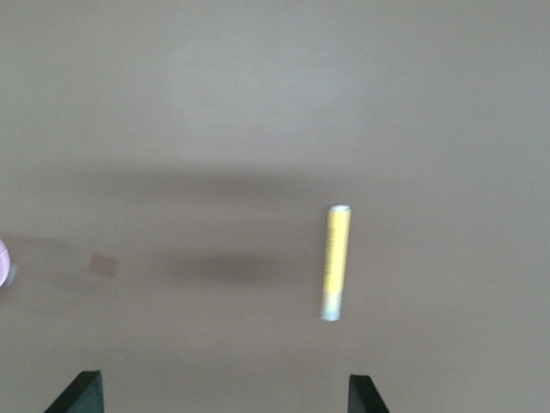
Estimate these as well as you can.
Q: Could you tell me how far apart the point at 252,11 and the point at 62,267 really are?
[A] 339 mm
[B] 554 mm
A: [A] 339 mm
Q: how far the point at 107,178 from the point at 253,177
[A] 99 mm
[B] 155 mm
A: [B] 155 mm
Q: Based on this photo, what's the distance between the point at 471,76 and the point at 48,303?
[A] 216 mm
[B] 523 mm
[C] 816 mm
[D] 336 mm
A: [B] 523 mm
